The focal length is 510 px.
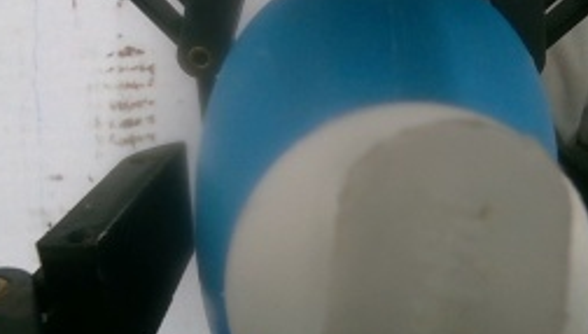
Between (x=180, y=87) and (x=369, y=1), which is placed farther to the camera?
(x=180, y=87)

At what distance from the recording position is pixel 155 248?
0.340 ft

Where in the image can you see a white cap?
[411, 274]

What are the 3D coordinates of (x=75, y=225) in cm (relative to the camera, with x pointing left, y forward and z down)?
(3.7, 8.8, 1.0)

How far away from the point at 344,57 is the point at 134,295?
0.213 ft

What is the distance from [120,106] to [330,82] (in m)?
0.30

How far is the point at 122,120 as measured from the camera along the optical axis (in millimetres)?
329

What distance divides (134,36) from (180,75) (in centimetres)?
3.9

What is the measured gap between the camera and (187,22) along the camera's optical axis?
8.6cm

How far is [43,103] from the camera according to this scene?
33.2cm

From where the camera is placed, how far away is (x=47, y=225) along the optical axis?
33.9cm

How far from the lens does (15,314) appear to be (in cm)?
7.6

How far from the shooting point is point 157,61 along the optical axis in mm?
325

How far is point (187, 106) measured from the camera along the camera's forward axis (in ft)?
1.07

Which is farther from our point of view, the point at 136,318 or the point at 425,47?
the point at 136,318

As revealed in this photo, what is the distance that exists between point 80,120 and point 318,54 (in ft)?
0.99

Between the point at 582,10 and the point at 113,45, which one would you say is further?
the point at 113,45

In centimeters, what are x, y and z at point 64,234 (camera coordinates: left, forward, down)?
(3.8, 8.5, 1.1)
